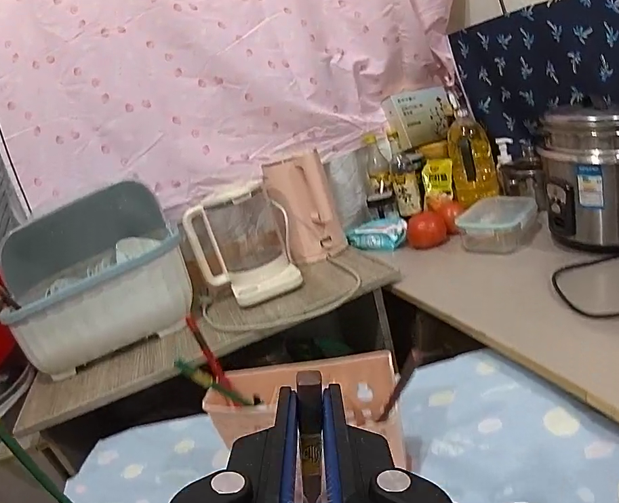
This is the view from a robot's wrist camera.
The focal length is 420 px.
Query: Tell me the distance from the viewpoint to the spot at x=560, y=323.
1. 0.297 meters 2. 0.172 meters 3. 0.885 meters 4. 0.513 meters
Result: 4. 0.513 meters
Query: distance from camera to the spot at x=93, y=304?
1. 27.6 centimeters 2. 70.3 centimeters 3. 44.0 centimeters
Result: 2. 70.3 centimeters
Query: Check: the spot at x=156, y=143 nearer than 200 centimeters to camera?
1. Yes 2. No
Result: 1. Yes
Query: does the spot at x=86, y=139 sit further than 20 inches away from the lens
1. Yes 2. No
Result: 1. Yes
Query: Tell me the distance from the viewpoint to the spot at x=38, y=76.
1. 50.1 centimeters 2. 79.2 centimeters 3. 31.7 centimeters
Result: 2. 79.2 centimeters
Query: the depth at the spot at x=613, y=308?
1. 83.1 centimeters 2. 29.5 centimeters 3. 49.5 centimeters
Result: 3. 49.5 centimeters
